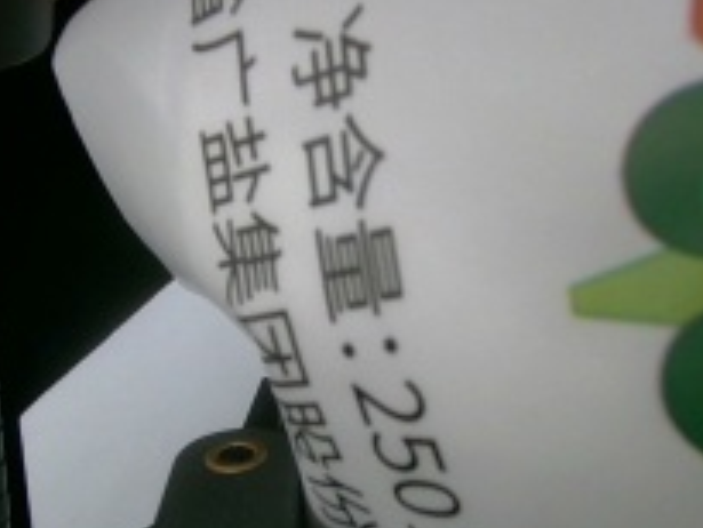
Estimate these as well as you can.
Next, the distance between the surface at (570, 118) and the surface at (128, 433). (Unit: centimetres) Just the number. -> 33
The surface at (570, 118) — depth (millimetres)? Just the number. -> 50
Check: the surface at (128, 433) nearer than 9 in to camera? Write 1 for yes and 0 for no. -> 0
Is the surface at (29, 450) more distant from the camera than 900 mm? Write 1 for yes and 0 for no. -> 0
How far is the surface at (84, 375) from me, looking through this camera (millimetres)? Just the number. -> 414
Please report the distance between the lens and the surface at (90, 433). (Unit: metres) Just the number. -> 0.36
